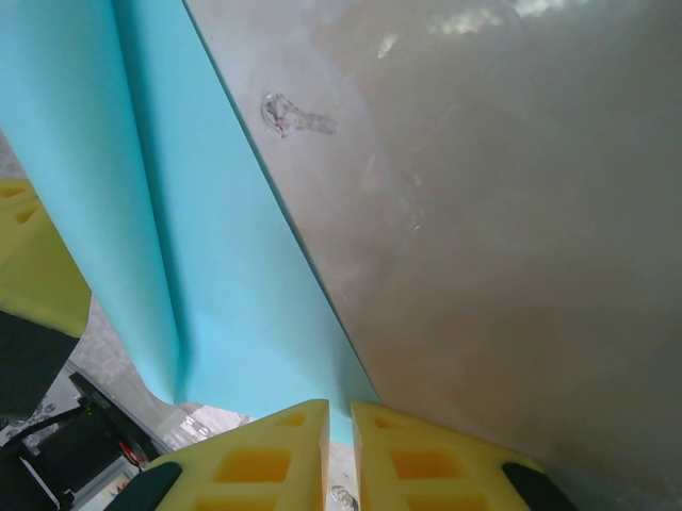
Q1. In this picture, how far from the camera is point (74, 429)?
A1. 15.7 in.

Q2. From the camera, how far is the sheet at pixel (213, 245)?
A2. 3.6 in.

Q3. I need the actual distance from point (126, 50) to the sheet at pixel (213, 245), not the on-screen one.
A3. 1.6 in.

Q4. the depth at point (130, 52)?
A4. 2.8 in.

Q5. distance from camera to point (387, 314)?
A5. 2.6 in.

Q6. How far off is point (72, 83) from whoever took this picture?
A6. 2.6 in.

Q7. What distance separates point (126, 50) from the camera?
A7. 2.9 in.

Q8. What is the depth value of point (257, 461)?
A8. 2.8 in.

